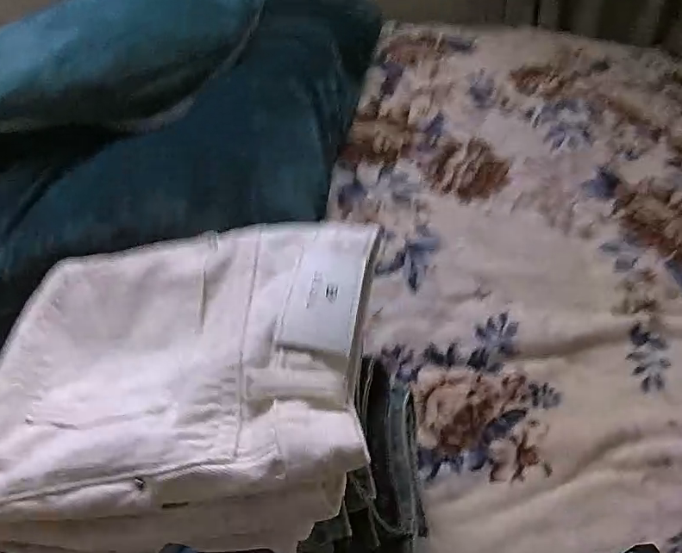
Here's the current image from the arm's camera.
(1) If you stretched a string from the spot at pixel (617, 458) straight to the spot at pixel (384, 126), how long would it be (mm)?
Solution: roughly 514 mm
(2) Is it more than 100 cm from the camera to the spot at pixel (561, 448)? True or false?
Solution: false
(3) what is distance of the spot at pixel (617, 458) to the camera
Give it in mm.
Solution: roughly 381 mm
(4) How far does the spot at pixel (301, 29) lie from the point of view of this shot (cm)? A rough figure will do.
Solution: roughly 70 cm
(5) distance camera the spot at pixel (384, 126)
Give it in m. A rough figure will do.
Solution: roughly 0.72 m
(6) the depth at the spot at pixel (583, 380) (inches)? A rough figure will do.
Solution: roughly 17 in
